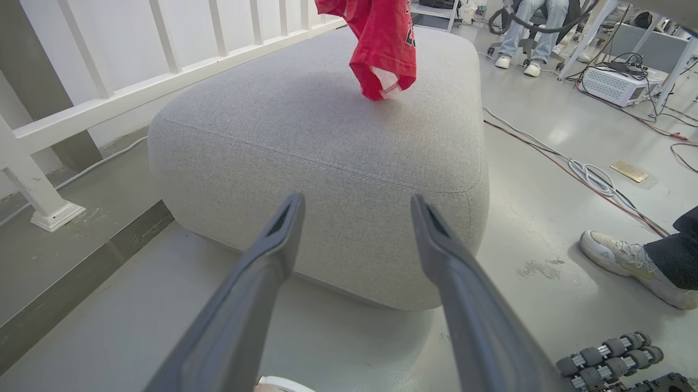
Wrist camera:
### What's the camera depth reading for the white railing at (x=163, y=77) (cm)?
67.0

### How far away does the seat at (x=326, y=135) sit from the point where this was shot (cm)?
35.5

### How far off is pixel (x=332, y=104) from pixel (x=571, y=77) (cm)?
256.1

